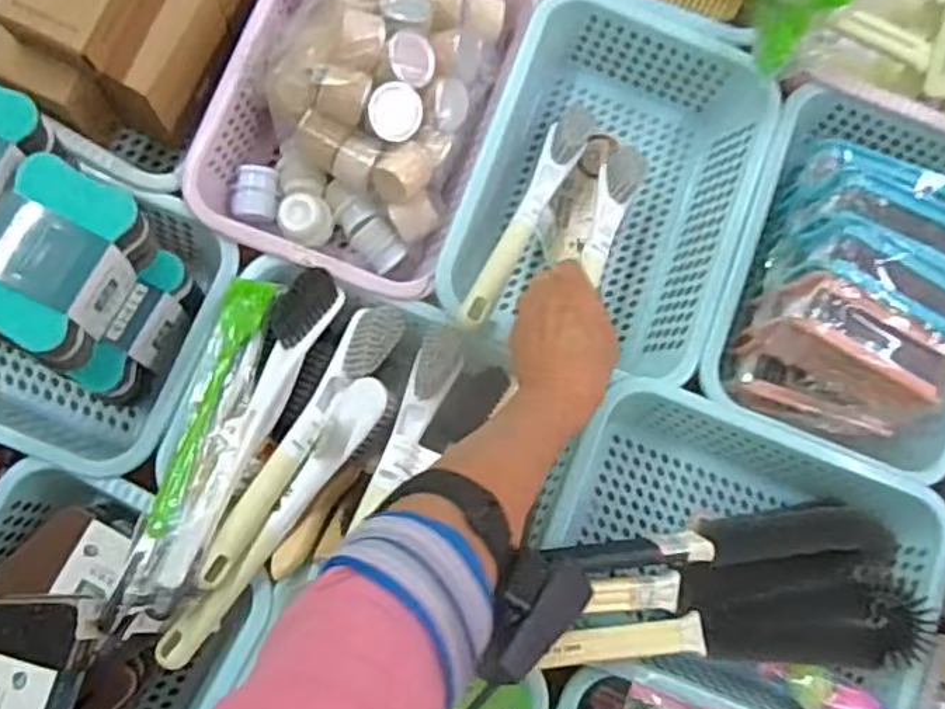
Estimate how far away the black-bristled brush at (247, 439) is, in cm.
57.1
